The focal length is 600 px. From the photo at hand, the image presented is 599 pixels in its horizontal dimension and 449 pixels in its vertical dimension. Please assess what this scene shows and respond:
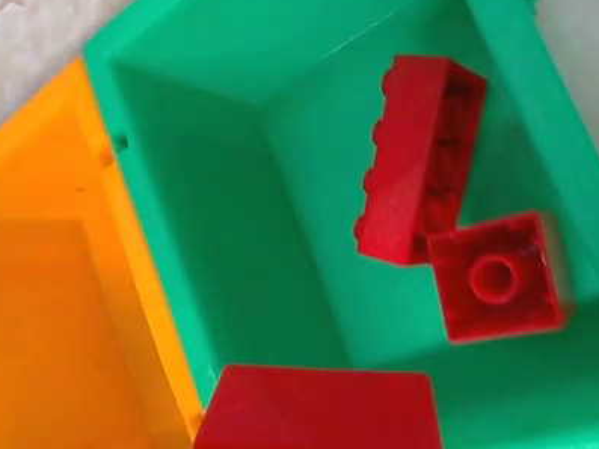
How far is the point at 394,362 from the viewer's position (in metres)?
0.219

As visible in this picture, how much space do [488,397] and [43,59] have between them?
27.8 cm

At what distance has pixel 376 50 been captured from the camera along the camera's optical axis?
0.733 feet

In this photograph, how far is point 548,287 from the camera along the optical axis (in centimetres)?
15.8

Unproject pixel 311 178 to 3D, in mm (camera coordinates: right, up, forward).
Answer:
(5, 18, 238)

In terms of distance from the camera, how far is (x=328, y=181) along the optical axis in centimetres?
23.4

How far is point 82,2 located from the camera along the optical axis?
1.009ft

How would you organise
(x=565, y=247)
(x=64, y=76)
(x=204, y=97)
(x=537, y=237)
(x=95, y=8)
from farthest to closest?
(x=95, y=8), (x=204, y=97), (x=64, y=76), (x=565, y=247), (x=537, y=237)

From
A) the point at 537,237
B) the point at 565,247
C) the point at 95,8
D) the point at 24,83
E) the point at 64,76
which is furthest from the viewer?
the point at 24,83

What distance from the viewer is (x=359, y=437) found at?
0.072m

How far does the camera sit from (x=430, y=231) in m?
0.189

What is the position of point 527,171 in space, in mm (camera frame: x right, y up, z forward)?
(75, 17, 195)

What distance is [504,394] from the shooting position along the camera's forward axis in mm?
196

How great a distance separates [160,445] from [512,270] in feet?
0.652

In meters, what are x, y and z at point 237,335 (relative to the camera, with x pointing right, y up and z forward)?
(-0.019, -0.034, 0.180)

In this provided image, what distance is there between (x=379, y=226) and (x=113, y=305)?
16.4 centimetres

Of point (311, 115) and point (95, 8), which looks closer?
point (311, 115)

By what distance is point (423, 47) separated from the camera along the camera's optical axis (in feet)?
0.702

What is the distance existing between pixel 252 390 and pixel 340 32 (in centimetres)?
16.9

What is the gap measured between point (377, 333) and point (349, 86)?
0.310ft

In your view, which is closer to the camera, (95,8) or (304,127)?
(304,127)

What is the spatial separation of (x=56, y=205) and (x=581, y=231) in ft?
0.757
